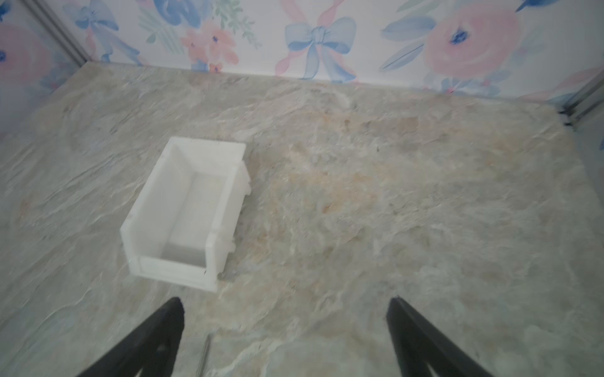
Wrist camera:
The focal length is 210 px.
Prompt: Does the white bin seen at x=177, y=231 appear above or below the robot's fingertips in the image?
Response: above

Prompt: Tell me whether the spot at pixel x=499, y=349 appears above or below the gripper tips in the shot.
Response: below

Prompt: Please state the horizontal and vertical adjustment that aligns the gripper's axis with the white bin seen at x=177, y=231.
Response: 7.2 inches to the left, 4.4 inches down

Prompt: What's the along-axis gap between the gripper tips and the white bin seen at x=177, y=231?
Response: 7.9 inches

